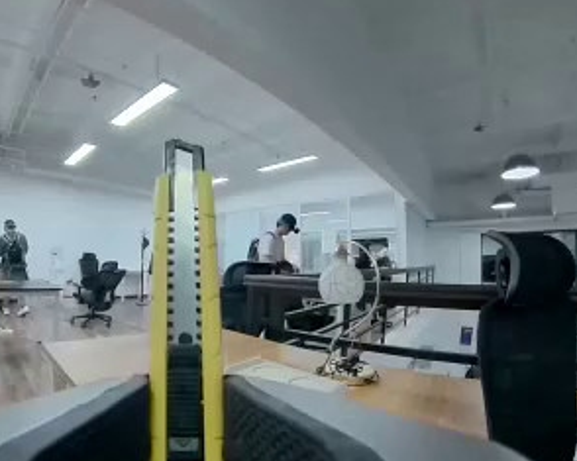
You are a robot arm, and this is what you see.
Q: If I'm looking through this camera, how far away is the knife located at 183,312, in metres? Digits only.
A: 0.10
Q: From the camera's point of view, is point 330,203 or point 167,42 farther away?
A: point 330,203
Q: How far is the knife located at 183,312 away from point 167,42, in metres? Digits only.
A: 3.73
Q: So how far away from us is point 157,22 in this picture, in metres? Digits only.
A: 1.08
Q: Am I right that point 52,14 is closer to the camera than point 448,157, or not? Yes or no?
A: yes
